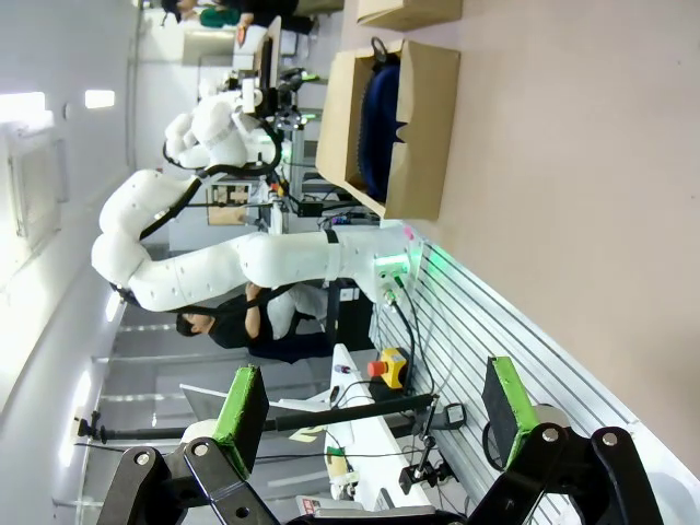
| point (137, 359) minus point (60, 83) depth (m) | 1.4 |
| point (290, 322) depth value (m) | 2.9 |
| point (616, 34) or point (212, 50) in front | point (616, 34) |
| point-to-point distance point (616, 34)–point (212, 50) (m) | 5.3 |
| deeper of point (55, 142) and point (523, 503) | point (55, 142) |
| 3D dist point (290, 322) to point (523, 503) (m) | 2.9 |
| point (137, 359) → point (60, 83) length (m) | 2.9 |
